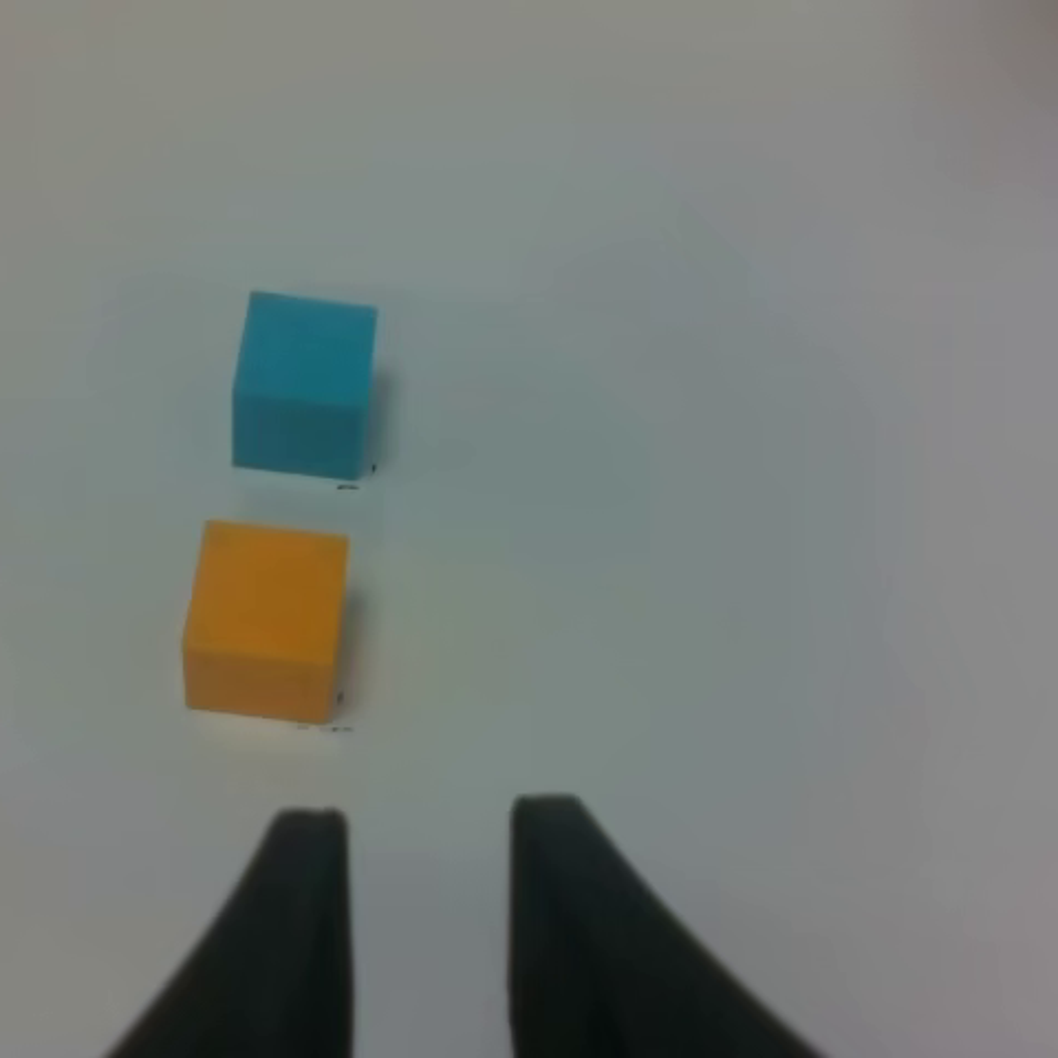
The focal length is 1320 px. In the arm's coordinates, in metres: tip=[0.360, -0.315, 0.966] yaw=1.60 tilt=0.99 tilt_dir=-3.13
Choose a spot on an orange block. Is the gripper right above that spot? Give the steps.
Orange block: at (267, 594)
Where the gripper would land: below the picture
Gap right in the picture ≈ -0.024 m
Gap up in the picture ≈ 0.146 m
Picture right, in the arm's axes = (cos(yaw), sin(yaw)) = (cos(1.60), sin(1.60)) = (-0.029, 1.000)
Picture up, in the arm's axes = (-sin(yaw), cos(yaw)) = (-1.000, -0.029)
Move = gap right × picture right + gap up × picture up = -0.024 × (-0.029, 1.000) + 0.146 × (-1.000, -0.029) = (-0.145, -0.028) m
Goal = tip + move = (0.360, -0.315) + (-0.145, -0.028) = (0.215, -0.343) m
Length of the move = √((-0.145)² + (-0.028)²) = 0.148 m
Lined up (within 0.02 m)? 0.148 ≥ 0.02, so no
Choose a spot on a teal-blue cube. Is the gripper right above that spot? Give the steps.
Teal-blue cube: at (303, 397)
Where the gripper would land: below the picture
Gap right in the picture ≈ -0.016 m
Gap up in the picture ≈ 0.214 m
Picture right, in the arm's axes = (cos(yaw), sin(yaw)) = (cos(1.60), sin(1.60)) = (-0.029, 1.000)
Picture up, in the arm's axes = (-sin(yaw), cos(yaw)) = (-1.000, -0.029)
Move = gap right × picture right + gap up × picture up = -0.016 × (-0.029, 1.000) + 0.214 × (-1.000, -0.029) = (-0.214, -0.022) m
Goal = tip + move = (0.360, -0.315) + (-0.214, -0.022) = (0.146, -0.337) m
Length of the move = √((-0.214)² + (-0.022)²) = 0.215 m
Lined up (within 0.02 m)? 0.215 ≥ 0.02, so no
